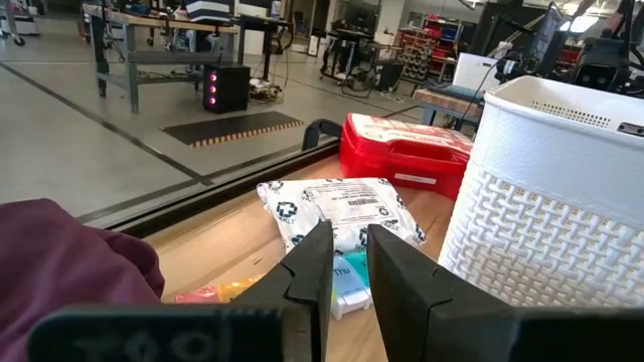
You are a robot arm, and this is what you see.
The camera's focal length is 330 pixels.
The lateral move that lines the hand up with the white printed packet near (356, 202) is 1 in right.
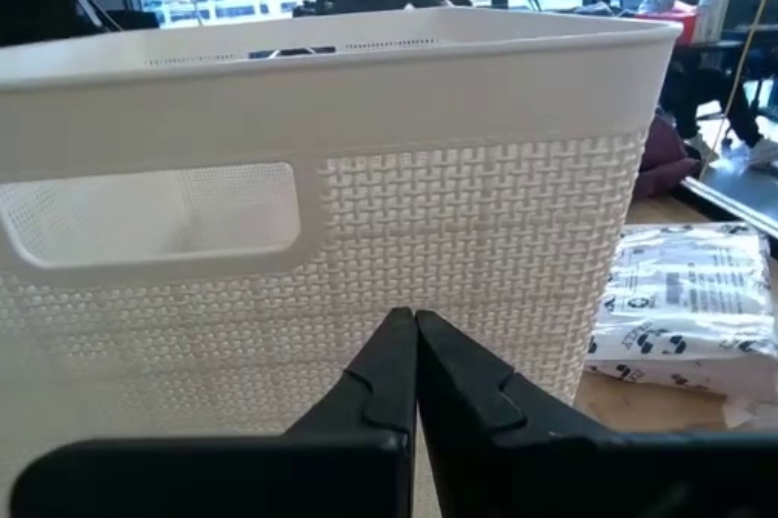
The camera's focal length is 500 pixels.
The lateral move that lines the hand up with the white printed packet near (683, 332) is 6 in right.
